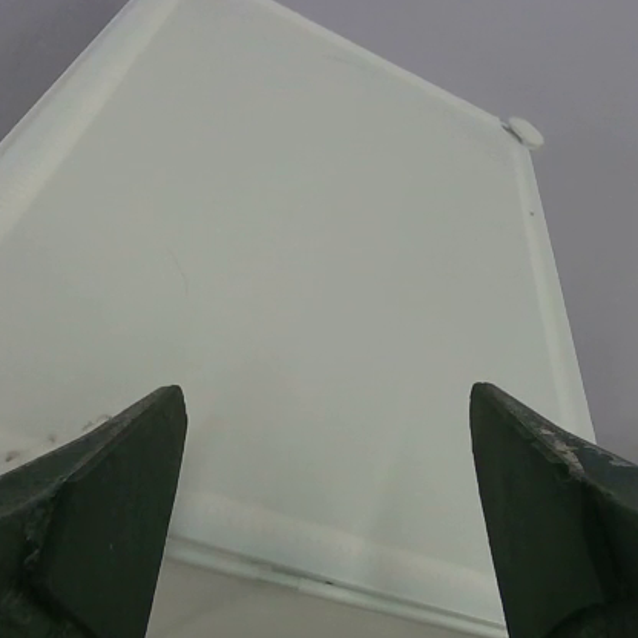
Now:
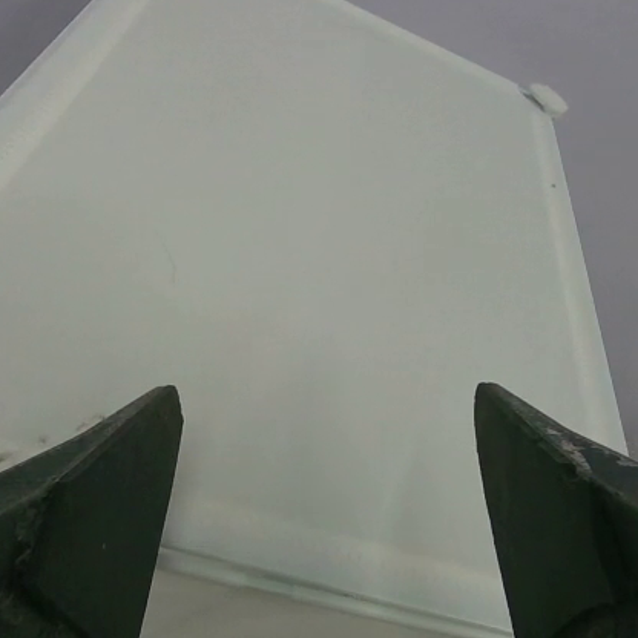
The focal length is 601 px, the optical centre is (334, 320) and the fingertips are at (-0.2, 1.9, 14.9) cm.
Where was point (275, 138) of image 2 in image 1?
[275, 162]
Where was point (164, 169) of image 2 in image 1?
[173, 188]
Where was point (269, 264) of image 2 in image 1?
[269, 279]
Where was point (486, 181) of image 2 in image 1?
[470, 208]
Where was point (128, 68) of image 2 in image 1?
[139, 94]
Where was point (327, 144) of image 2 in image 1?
[323, 170]
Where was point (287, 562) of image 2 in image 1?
[286, 553]
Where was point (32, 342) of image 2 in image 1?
[57, 348]
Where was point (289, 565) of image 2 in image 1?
[288, 556]
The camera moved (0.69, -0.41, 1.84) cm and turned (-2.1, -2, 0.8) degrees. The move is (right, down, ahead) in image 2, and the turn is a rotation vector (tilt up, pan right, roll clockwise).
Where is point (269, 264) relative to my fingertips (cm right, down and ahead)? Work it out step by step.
Same point in image 1: (269, 279)
Lens distortion: small
Corrected for the turn = (269, 279) rotated by (2.1, 2, -0.8) degrees = (289, 258)
Shift in x = 289 − 269 = 20 px
Pixels from centre = 289 − 334 = -45 px
Depth = (focal length × move right − pixels from centre × move ahead) / shift = (601 × 0.69 − (-45) × 1.84) / 20 = (414.69 − (-82.8)) / 20 = 497.49 / 20 = 24.9 cm
Right of the camera = (x − centre x) × depth / focal length = (269 − 334) × 24.9 / 601 = -2.7 cm
Down from the camera = (y − centre y) × depth / focal length = (264 − 320) × 24.9 / 601 = -2.3 cm
From the fingertips = (right, down, depth) − fingertips = (-2.7, -2.3, 24.9) − (-0.2, 1.9, 14.9) = (-2.5, -4.2, 10.0) cm
Between the fingers? no
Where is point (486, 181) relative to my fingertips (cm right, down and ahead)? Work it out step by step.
Same point in image 1: (470, 208)
Lens distortion: small
Corrected for the turn = (470, 208) rotated by (2.1, 2, -0.8) degrees = (492, 182)
Shift in x = 492 − 486 = 6 px, too small to triangulate
Depth by eye ≈ 35.9 cm
Right of the camera = (x − centre x) × depth / focal length = (486 − 334) × 35.9 / 601 = 9.1 cm
Down from the camera = (y − centre y) × depth / focal length = (181 − 320) × 35.9 / 601 = -8.3 cm
From the fingertips = (right, down, depth) − fingertips = (9.1, -8.3, 35.9) − (-0.2, 1.9, 14.9) = (9.3, -10.2, 21.0) cm
Between the fingers? no
